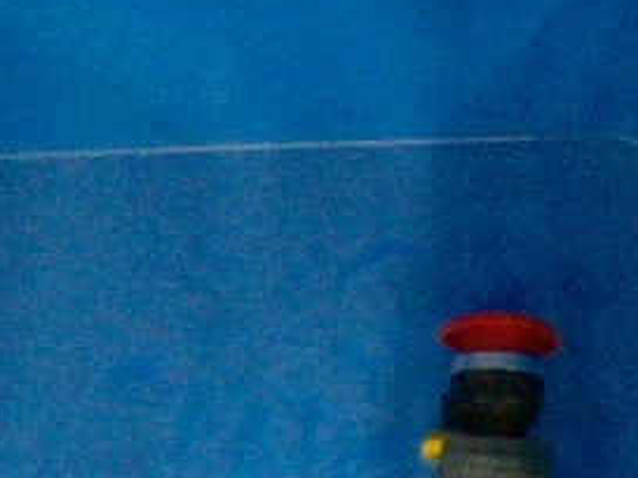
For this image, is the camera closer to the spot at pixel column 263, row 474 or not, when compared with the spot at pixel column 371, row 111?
yes
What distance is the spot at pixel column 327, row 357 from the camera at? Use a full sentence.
From where the picture was taken, the spot at pixel column 327, row 357 is about 0.317 m away.
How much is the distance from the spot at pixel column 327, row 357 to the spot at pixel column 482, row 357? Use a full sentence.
A string stretched from the spot at pixel column 327, row 357 to the spot at pixel column 482, row 357 would measure 0.055 m.
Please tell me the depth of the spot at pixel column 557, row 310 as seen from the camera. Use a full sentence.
The distance between the lens and the spot at pixel column 557, row 310 is 0.322 m.
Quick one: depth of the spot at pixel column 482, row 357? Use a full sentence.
From the lens, the spot at pixel column 482, row 357 is about 0.291 m away.
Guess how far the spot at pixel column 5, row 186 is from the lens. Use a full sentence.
The distance between the lens and the spot at pixel column 5, row 186 is 0.366 m.
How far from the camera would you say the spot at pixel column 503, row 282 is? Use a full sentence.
Looking through the camera, the spot at pixel column 503, row 282 is about 0.329 m away.
